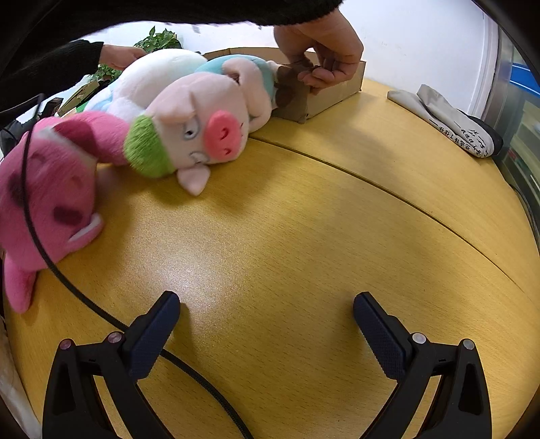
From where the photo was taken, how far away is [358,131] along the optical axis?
0.774 ft

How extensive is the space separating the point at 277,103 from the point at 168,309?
245 mm

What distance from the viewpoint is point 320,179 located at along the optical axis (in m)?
0.167

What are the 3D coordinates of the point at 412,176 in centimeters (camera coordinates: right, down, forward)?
(15.9, -6.2, 18.3)

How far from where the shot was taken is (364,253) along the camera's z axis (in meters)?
0.125

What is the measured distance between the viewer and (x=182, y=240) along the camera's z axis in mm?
130

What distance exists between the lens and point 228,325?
0.334 feet

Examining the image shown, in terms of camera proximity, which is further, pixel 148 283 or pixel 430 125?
pixel 430 125

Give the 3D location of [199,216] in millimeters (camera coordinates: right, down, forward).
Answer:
(-48, -11, 141)

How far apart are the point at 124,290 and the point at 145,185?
0.101m

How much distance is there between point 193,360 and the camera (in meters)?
0.090

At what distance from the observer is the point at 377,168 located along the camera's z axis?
0.606 feet

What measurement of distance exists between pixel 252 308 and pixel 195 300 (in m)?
0.033

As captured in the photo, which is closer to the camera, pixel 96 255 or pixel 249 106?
pixel 96 255

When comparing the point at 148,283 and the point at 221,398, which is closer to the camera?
the point at 221,398

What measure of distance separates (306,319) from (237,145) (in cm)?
14.1

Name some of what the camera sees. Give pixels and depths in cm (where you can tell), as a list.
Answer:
- white plush (152, 74)
- pig plush (202, 124): 13.8 cm
- pink plush (44, 202)
- black cable (69, 286)
- grey cloth bag (449, 118)

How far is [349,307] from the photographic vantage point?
0.348ft
